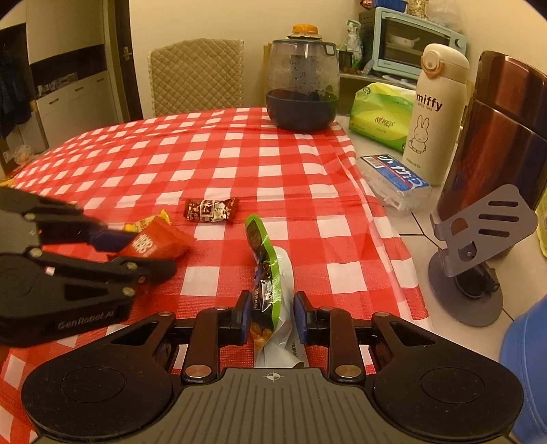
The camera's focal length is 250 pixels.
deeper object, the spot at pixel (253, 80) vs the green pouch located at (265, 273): The spot at pixel (253, 80)
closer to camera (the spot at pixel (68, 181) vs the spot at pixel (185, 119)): The spot at pixel (68, 181)
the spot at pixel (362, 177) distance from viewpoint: 27.6 centimeters
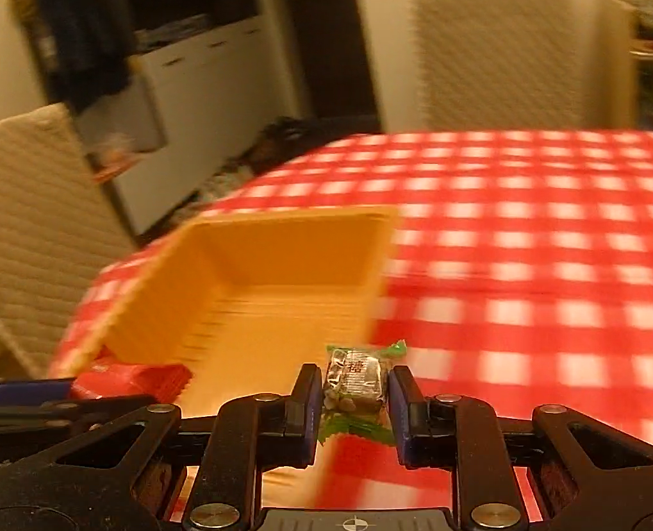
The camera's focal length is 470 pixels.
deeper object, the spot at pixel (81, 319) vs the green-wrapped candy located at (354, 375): The spot at pixel (81, 319)
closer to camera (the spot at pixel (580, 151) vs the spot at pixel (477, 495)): The spot at pixel (477, 495)
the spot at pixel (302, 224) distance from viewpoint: 41.6 centimeters
